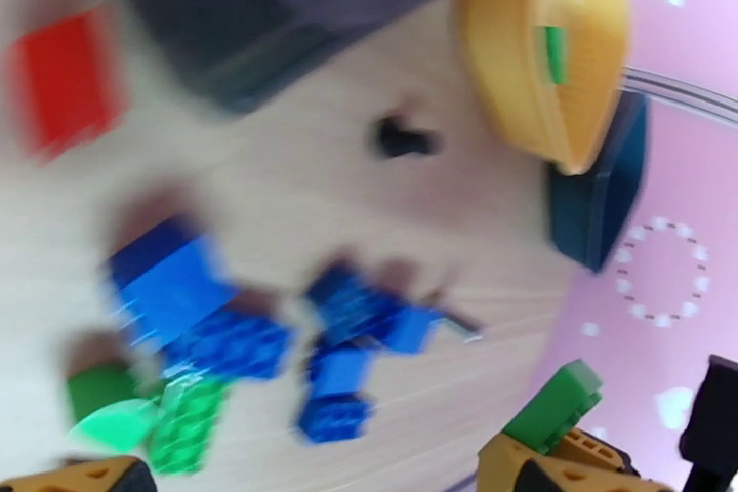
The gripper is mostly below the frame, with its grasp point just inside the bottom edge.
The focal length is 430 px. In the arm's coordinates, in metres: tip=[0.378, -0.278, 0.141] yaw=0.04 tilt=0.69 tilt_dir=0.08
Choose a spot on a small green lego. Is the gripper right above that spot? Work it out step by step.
Small green lego: pixel (568, 395)
Where the gripper would land: (173, 317)
Offset right in the image ≈ 0.116 m
Offset up in the image ≈ -0.031 m
Image right, in the arm's axes = (cos(yaw), sin(yaw)) = (cos(0.04), sin(0.04)) = (0.999, 0.040)
Image up, in the arm's axes = (-sin(yaw), cos(yaw)) = (-0.040, 0.999)
Move = offset right × image right + offset up × image up = 0.116 × (0.999, 0.040) + (-0.031) × (-0.040, 0.999) = (0.117, -0.026) m
Goal = tip + move = (0.378, -0.278) + (0.117, -0.026) = (0.495, -0.304) m
Length of the move = √(0.117² + (-0.026)²) = 0.120 m
Lined up (within 0.02 m)? 0.120 ≥ 0.02, so no
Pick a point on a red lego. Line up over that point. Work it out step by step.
Red lego: pixel (67, 89)
Where the gripper would land: (173, 317)
Offset right in the image ≈ -0.027 m
Offset up in the image ≈ 0.089 m
Image right, in the arm's axes = (cos(yaw), sin(yaw)) = (cos(0.04), sin(0.04)) = (0.999, 0.040)
Image up, in the arm's axes = (-sin(yaw), cos(yaw)) = (-0.040, 0.999)
Move = offset right × image right + offset up × image up = -0.027 × (0.999, 0.040) + 0.089 × (-0.040, 0.999) = (-0.031, 0.088) m
Goal = tip + move = (0.378, -0.278) + (-0.031, 0.088) = (0.347, -0.190) m
Length of the move = √((-0.031)² + 0.088²) = 0.093 m
Lined up to begin with (within 0.02 m)? 0.093 ≥ 0.02, so no
